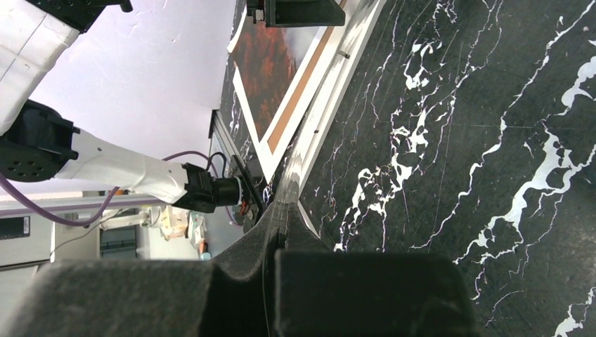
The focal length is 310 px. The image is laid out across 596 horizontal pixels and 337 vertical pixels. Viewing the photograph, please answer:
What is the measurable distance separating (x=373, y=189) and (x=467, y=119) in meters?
0.12

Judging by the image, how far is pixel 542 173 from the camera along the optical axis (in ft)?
0.62

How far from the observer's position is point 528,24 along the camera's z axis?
0.638ft

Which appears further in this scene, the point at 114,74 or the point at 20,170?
the point at 114,74

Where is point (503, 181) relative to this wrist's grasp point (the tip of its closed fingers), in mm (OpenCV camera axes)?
(150, -11, 61)

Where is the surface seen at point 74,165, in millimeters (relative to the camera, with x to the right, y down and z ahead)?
(-312, -9, 419)

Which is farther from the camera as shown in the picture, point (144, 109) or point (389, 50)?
point (144, 109)

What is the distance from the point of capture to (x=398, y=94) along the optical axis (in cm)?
29.0

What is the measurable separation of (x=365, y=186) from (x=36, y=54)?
355 millimetres

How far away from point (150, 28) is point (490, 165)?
0.73 m

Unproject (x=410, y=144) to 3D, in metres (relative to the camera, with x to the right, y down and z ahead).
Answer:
(0.103, -0.024, 0.278)

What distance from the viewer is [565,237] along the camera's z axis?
0.593 feet

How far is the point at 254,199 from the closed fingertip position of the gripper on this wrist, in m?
0.48

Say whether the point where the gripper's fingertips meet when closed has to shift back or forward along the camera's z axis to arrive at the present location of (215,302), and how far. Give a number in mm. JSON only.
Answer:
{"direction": "back", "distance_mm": 106}

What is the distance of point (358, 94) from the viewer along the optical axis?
13.36 inches

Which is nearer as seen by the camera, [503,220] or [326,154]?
[503,220]

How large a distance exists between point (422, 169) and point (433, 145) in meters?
0.02

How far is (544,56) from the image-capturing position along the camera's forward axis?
0.615 feet

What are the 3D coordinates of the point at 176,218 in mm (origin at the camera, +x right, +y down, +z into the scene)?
(-465, 180, 1160)

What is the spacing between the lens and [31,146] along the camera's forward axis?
14.52 inches

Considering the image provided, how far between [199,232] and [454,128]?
0.93 metres

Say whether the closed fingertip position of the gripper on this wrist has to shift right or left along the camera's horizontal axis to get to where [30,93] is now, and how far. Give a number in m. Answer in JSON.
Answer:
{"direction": "left", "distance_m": 0.282}

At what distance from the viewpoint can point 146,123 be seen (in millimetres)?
811

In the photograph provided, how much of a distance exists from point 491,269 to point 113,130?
0.86m

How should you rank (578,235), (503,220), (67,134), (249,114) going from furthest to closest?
(249,114)
(67,134)
(503,220)
(578,235)

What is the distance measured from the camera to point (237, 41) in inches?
26.83

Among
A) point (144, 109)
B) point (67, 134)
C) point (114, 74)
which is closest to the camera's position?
point (67, 134)
